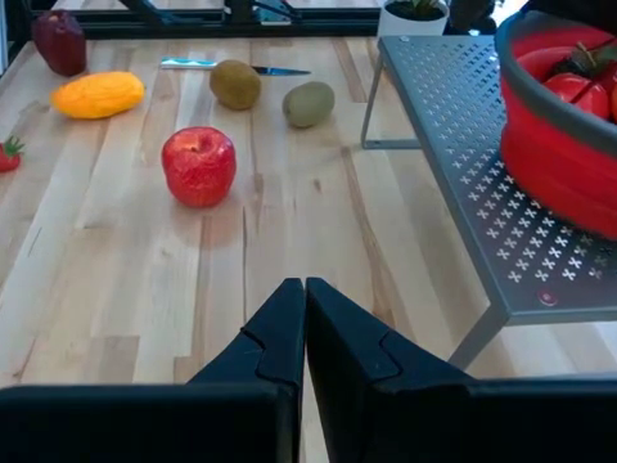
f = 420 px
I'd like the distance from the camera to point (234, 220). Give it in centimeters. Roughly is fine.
43 centimeters.
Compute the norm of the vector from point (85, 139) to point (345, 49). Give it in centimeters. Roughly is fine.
roughly 43 centimeters
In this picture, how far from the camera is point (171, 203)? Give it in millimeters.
441 millimeters, roughly.
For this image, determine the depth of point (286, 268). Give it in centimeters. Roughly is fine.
Roughly 40 centimeters from the viewpoint.
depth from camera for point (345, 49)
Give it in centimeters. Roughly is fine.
Roughly 69 centimeters from the viewpoint.
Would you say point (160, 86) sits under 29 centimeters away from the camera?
No.
